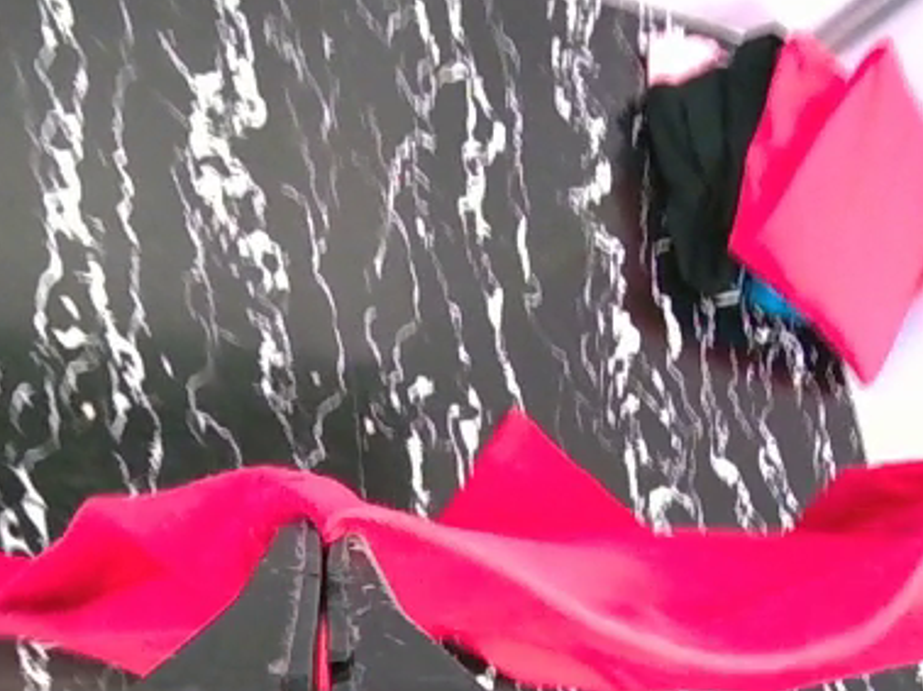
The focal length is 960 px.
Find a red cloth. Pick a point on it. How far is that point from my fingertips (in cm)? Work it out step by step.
Where the fingertips would meet: pixel (328, 562), depth ≈ 14.9 cm
Red cloth: pixel (855, 203), depth ≈ 79.1 cm
Forward = object depth − fingertip depth = 79.1 − 14.9 = 64.2 cm
Right of the fingertips ≈ 43.3 cm
Down from the fingertips ≈ -21.6 cm
Distance = √(forward² + right² + down²) = √(64.2² + 43.3² + (-21.6)²) = 80.4 cm
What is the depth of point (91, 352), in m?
0.588
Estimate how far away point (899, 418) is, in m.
0.891
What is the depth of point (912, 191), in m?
0.819
